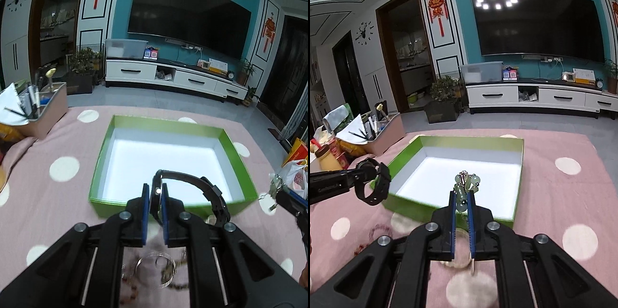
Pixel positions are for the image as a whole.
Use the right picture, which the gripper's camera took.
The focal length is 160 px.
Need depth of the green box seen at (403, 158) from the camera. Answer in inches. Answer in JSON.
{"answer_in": 14.7}
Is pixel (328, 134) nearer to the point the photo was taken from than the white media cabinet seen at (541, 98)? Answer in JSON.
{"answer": true}
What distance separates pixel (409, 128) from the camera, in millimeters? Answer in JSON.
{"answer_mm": 1962}
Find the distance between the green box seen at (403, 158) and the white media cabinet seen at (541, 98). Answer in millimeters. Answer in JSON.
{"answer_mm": 1692}
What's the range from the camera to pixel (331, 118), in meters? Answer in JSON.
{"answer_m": 0.515}
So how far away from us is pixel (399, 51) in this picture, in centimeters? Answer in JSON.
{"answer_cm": 334.6}
